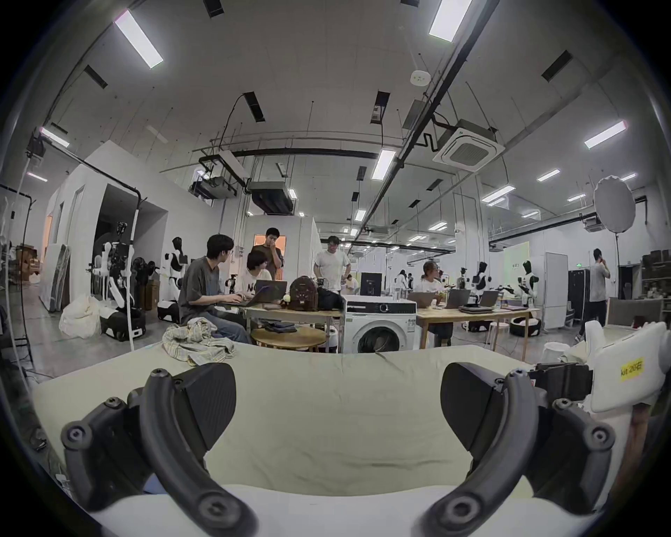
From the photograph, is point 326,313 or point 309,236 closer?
point 326,313

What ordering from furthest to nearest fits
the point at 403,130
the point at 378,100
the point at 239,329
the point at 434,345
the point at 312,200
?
the point at 312,200, the point at 403,130, the point at 378,100, the point at 434,345, the point at 239,329

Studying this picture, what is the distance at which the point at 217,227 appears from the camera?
5.57m

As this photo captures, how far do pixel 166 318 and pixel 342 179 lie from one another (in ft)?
25.00

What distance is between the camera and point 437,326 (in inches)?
86.88

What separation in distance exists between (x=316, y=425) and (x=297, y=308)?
1.12 m

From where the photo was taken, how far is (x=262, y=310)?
1472 millimetres

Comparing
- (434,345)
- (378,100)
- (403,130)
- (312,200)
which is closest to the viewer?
(434,345)

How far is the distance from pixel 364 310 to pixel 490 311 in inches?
49.99

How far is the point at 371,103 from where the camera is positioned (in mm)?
3716

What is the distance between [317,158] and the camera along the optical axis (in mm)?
6365

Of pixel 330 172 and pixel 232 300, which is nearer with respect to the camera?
pixel 232 300

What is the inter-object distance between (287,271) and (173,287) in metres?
3.80

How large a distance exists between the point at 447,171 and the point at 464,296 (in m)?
6.42

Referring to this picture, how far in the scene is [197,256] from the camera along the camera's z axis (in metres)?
4.76

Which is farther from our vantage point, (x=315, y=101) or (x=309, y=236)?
(x=309, y=236)

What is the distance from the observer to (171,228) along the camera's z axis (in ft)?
12.22

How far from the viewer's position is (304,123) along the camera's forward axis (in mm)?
4558

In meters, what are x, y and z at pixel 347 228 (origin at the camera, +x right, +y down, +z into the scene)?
(0.553, -1.886, 9.173)

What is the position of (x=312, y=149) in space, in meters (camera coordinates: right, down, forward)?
(-0.493, -2.557, 3.750)

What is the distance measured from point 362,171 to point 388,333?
6.99m

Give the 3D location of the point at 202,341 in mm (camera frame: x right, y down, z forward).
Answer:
(-653, 354, 793)

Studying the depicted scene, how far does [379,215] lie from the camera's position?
933.1 cm
